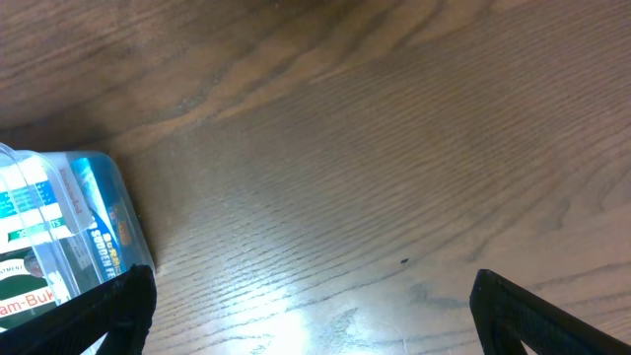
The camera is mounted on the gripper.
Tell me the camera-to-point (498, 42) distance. Close to 239 millimetres.
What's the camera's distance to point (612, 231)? 262 millimetres or so.
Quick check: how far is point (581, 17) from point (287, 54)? I'd say 222 millimetres.
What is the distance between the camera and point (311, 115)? The depth is 241 millimetres.
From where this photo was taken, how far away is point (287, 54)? The camera is 234 millimetres from point (287, 54).
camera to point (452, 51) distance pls I'd estimate 238 millimetres.
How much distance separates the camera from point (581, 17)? Approximately 238 millimetres.
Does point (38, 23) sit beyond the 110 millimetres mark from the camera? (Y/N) Y
